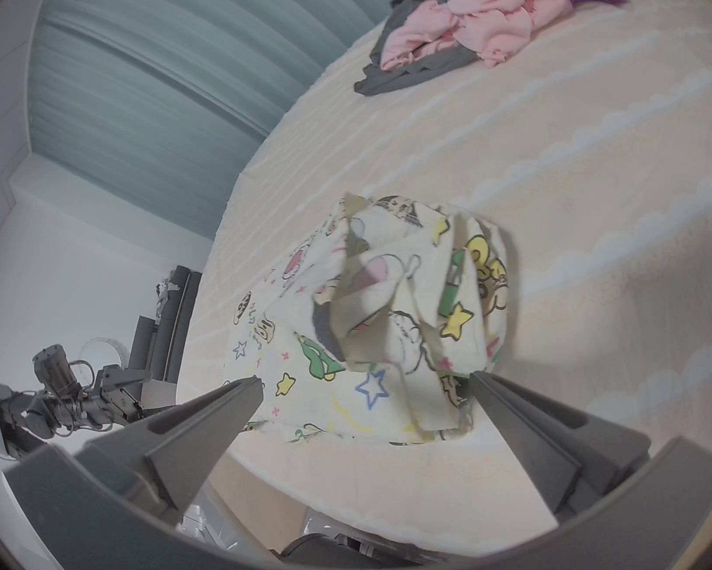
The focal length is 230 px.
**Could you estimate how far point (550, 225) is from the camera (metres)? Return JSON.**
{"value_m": 0.106}

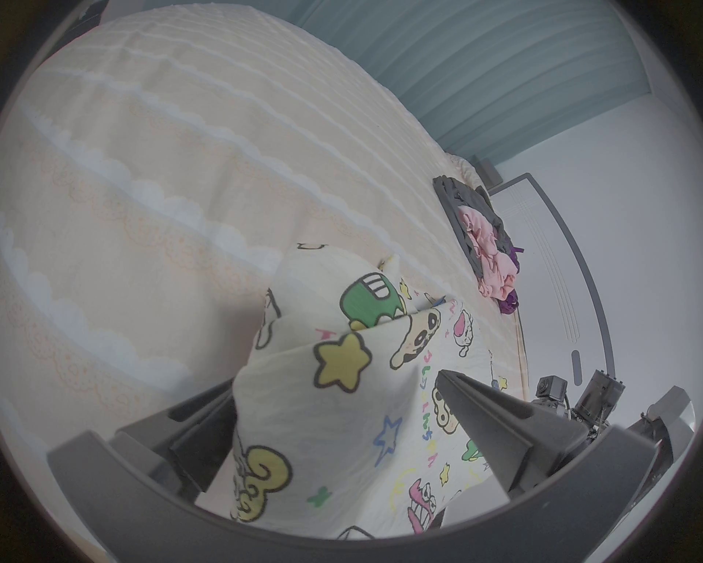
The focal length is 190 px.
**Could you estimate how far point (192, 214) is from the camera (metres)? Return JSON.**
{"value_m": 0.083}

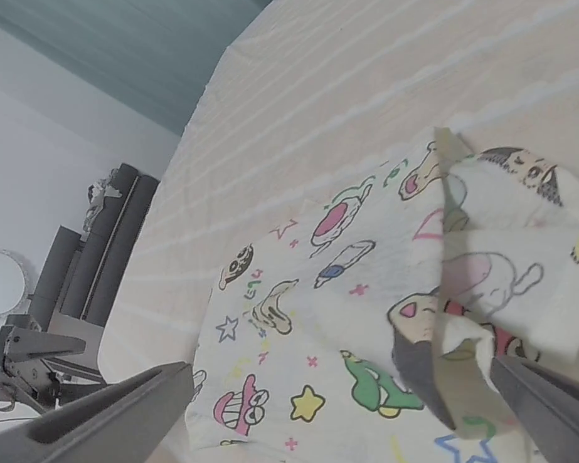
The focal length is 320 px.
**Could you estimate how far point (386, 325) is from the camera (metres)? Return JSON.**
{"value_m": 0.128}

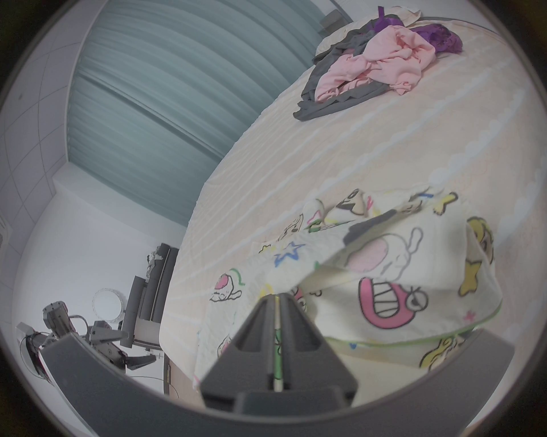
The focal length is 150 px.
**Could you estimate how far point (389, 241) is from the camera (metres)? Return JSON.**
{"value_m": 0.081}

